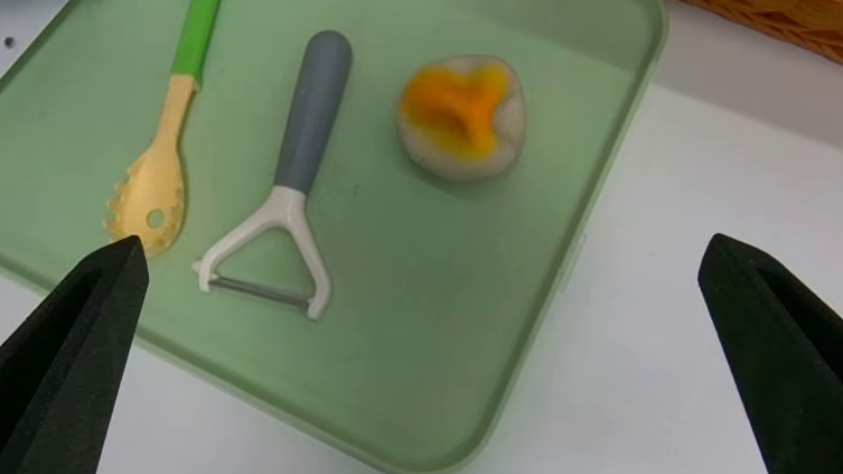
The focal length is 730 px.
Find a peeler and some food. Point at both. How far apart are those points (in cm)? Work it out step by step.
Peeler: at (320, 87), depth ≈ 35.8 cm
Food: at (465, 104), depth ≈ 31.7 cm
Offset across the image ≈ 6.8 cm
Depth offset = 35.8 − 31.7 = 4.1 cm
Distance = √(offset across the image² + depth offset²) = √(6.8² + 4.1²) = 7.9 cm
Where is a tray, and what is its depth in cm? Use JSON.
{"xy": [390, 377], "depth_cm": 33.9}
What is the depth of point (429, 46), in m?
0.38
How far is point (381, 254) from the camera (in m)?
0.35
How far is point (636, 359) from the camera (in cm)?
32.5
